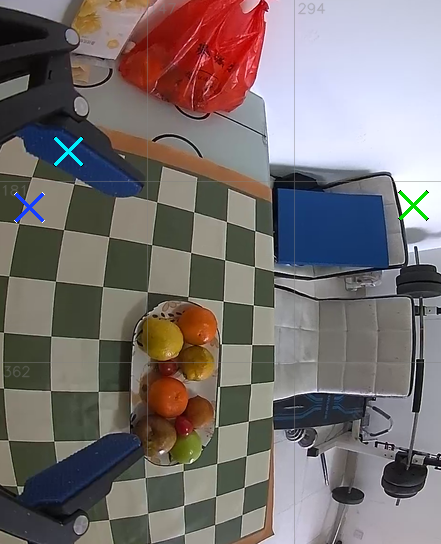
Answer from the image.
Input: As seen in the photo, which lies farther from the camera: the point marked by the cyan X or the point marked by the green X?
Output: point marked by the green X
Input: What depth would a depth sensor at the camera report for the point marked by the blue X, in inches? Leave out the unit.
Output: 14.1
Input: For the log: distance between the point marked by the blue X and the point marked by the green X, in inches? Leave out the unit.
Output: 60.4
